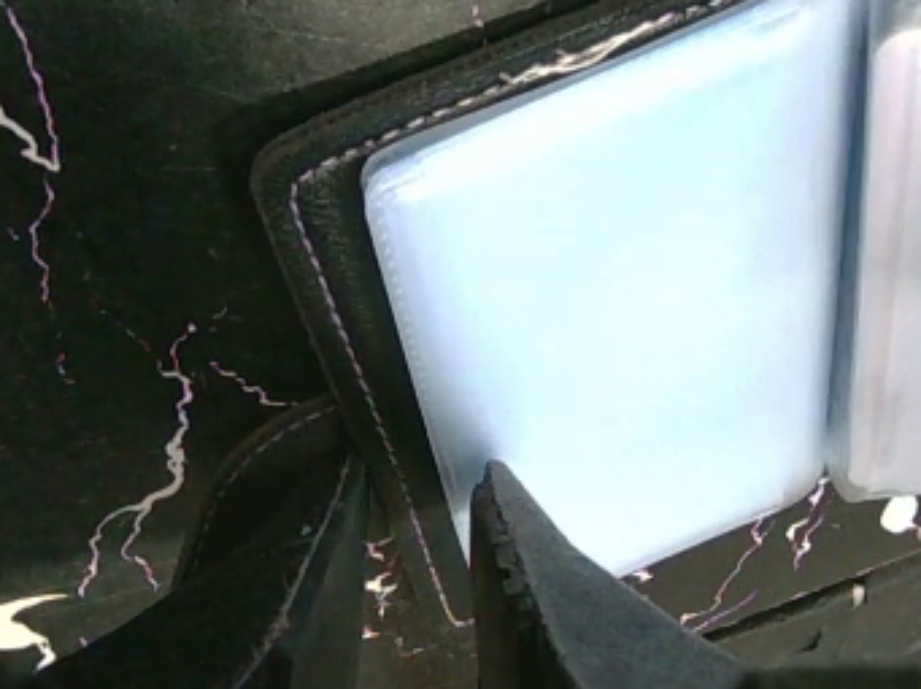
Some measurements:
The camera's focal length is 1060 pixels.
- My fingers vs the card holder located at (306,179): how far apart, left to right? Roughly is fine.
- left: 1 cm
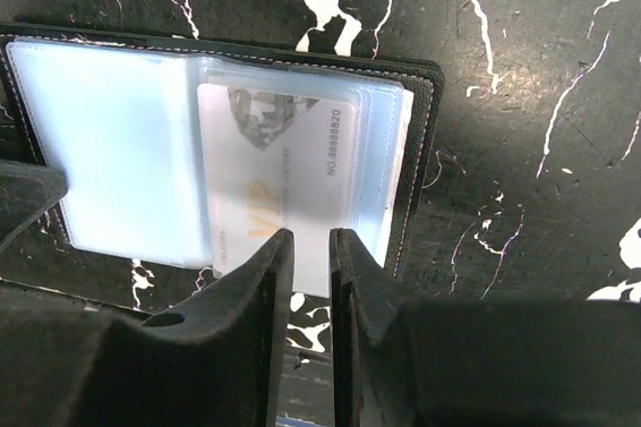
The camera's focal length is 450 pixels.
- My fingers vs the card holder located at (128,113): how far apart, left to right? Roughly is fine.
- left: 7 cm
